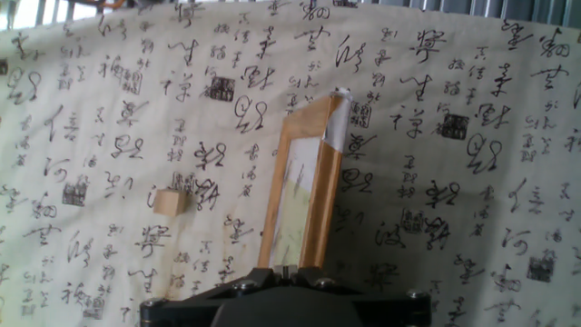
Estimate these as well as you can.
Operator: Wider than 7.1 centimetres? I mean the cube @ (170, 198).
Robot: no
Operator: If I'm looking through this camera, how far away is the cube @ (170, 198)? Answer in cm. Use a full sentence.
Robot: From the look of it, the cube @ (170, 198) is 51.5 centimetres from the camera.
